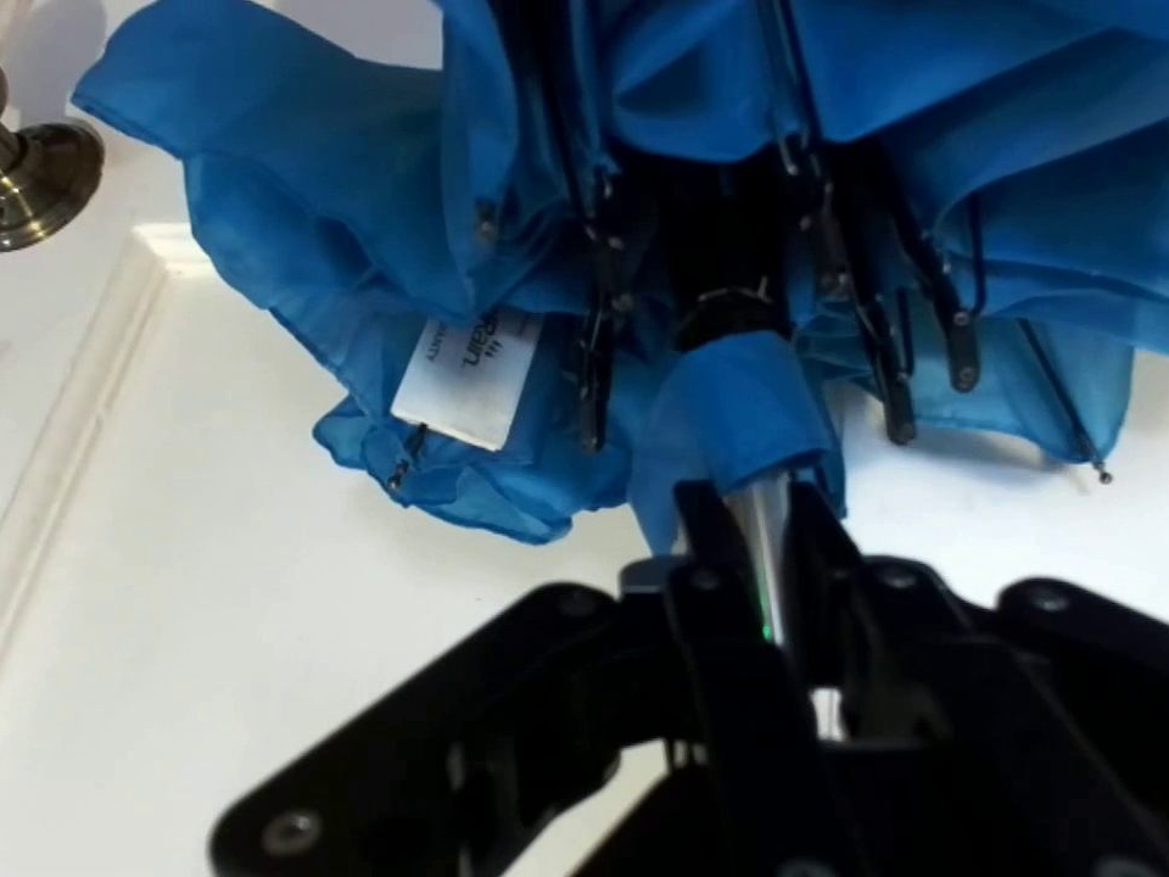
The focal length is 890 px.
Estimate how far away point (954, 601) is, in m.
0.123
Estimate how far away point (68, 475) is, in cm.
32.6
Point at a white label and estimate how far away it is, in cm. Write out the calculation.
Pixel: (460, 391)
Edge pixels: (417, 348), (522, 386)
Size in the image = √((522 - 417)² + (386 - 348)²) = 112 px
Physical size ≈ 2.5 cm
Distance = focal length · physical size / size in the image = 890 · 2.5 / 112 = 19.9 cm
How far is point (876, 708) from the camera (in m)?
0.118
